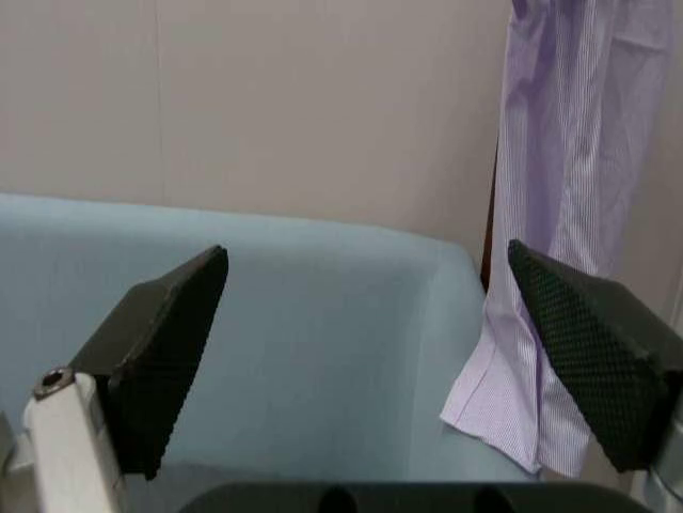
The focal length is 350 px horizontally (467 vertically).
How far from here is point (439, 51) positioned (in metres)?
0.671

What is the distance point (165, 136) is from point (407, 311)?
1.871 feet

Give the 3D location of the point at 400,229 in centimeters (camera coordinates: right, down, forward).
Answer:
(13.4, -4.7, 73.6)

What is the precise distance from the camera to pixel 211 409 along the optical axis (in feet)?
2.313

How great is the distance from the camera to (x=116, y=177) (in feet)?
2.460

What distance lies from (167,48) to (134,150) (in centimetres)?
17.6

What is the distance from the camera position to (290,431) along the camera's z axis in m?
0.692

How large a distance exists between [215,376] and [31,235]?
402mm

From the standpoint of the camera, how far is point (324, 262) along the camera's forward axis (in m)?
0.677

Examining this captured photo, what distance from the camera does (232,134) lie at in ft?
2.379

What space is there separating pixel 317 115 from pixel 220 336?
1.262 feet

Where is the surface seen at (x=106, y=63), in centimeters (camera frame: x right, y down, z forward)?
(-47.8, -30.2, 70.4)

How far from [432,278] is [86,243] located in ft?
2.170

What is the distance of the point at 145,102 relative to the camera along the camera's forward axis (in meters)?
0.718

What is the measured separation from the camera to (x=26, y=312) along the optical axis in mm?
703

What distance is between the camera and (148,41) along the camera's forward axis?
694 mm

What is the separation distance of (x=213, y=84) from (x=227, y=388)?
0.467 m

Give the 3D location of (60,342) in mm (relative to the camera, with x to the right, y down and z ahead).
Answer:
(-579, 131, 713)
